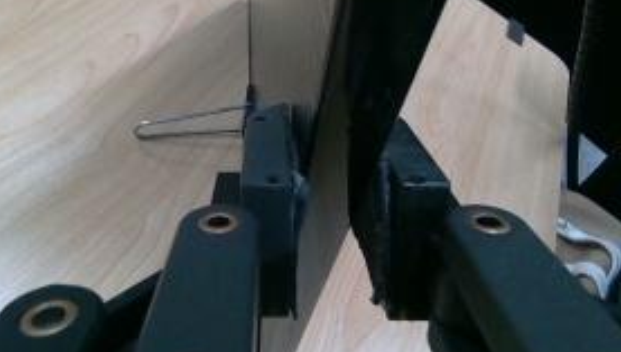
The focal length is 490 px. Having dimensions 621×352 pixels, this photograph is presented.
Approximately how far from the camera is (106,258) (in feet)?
0.787

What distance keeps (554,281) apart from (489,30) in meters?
0.547

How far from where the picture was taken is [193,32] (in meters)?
0.347

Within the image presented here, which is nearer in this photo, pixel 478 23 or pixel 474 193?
pixel 474 193

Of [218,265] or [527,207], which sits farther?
[527,207]

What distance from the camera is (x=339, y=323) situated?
28.2cm

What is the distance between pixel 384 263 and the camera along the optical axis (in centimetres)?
8.4

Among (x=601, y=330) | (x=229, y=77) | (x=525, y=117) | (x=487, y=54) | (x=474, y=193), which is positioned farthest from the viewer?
(x=487, y=54)

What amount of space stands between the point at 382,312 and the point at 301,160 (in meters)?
0.226

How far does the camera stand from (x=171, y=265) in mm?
65

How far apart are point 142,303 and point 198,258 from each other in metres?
0.013

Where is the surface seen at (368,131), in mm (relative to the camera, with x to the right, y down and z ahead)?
(9, -7, 78)

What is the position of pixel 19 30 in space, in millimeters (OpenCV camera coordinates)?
(-181, -90, 282)

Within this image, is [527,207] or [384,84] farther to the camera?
[527,207]

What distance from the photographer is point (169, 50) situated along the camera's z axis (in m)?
0.328

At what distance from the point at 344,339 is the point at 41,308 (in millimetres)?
237

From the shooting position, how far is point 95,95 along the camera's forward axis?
0.932ft

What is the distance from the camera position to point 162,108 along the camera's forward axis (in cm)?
30.2

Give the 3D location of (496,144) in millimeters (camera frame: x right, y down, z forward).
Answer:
(164, -29, 443)

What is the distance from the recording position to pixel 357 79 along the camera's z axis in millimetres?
71

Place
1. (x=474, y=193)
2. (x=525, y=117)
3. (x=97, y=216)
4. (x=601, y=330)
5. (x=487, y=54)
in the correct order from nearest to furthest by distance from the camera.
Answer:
(x=601, y=330)
(x=97, y=216)
(x=474, y=193)
(x=525, y=117)
(x=487, y=54)

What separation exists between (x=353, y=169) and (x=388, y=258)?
1.6 centimetres

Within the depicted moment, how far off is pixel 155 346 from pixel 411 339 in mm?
269
